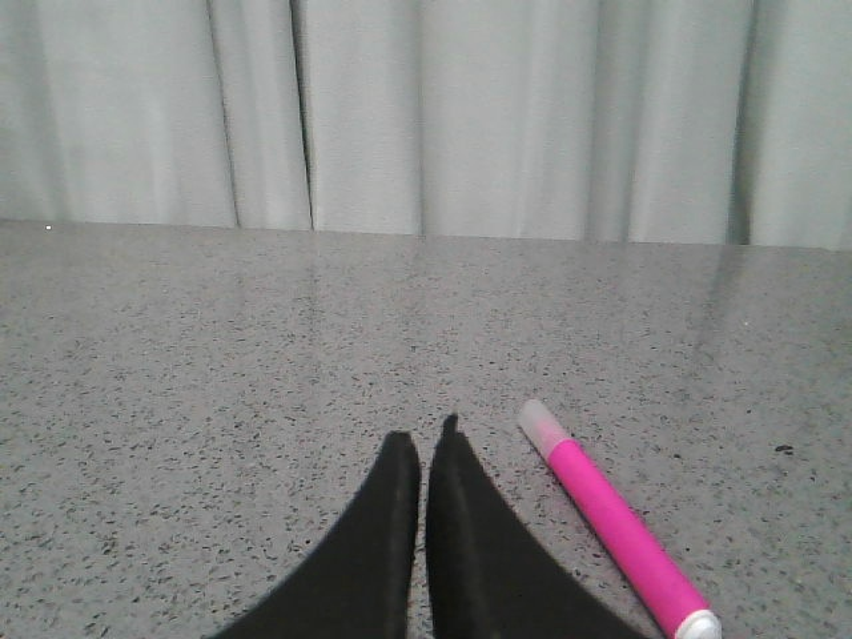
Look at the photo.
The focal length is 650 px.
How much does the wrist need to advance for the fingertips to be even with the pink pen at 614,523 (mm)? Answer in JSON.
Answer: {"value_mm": 97}
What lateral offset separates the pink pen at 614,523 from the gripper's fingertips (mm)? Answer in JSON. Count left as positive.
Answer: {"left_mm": -70}
